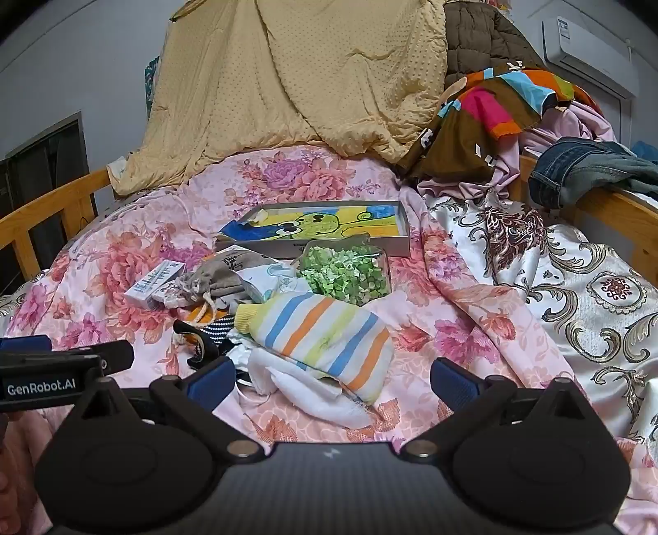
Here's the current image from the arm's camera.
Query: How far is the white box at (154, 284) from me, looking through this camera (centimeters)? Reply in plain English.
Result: The camera is 42.3 centimeters from the white box at (154, 284).
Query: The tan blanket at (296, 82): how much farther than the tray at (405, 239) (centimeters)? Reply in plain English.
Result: Depth difference is 42.3 centimeters.
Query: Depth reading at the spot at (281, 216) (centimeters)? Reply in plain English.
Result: 73.0 centimeters from the camera.
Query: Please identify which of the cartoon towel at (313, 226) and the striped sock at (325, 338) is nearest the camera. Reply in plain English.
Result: It looks like the striped sock is nearer.
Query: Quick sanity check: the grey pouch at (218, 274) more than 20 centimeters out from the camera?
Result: Yes.
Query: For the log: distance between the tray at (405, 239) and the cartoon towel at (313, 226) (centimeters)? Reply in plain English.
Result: ~24.4 centimeters
